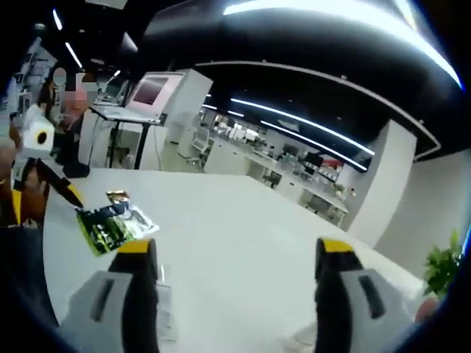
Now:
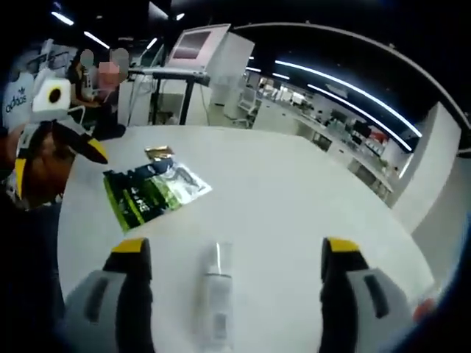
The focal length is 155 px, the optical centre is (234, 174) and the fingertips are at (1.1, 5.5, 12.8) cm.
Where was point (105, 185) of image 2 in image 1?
[78, 220]
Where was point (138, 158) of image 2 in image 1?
[101, 200]
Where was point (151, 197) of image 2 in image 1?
[113, 232]
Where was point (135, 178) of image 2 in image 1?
[100, 216]
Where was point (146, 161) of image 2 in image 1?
[108, 203]
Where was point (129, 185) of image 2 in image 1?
[96, 222]
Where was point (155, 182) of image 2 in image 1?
[116, 220]
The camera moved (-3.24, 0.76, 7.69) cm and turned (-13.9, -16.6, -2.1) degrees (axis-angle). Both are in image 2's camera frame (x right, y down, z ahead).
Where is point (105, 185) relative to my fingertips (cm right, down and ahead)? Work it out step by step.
Match in image 1: (78, 220)
Lens distortion: too large to triangulate
Depth by eye: about 18.5 cm
Right of the camera: about -20.8 cm
Down from the camera: about 1.8 cm
From the fingertips = (right, down, depth) - fingertips = (-20.8, 1.8, 18.5) - (1.1, 5.5, 12.8) = (-21.9, -3.7, 5.7) cm
Would the fingertips close on that exact spot? no
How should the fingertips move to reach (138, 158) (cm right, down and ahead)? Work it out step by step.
Match in image 1: (101, 200)
Lens distortion: too large to triangulate
Depth by eye: about 27.0 cm
Right of the camera: about -19.5 cm
Down from the camera: about -3.3 cm
From the fingertips = (right, down, depth) - fingertips = (-19.5, -3.3, 27.0) - (1.1, 5.5, 12.8) = (-20.6, -8.8, 14.2) cm
Would the fingertips close on that exact spot? no
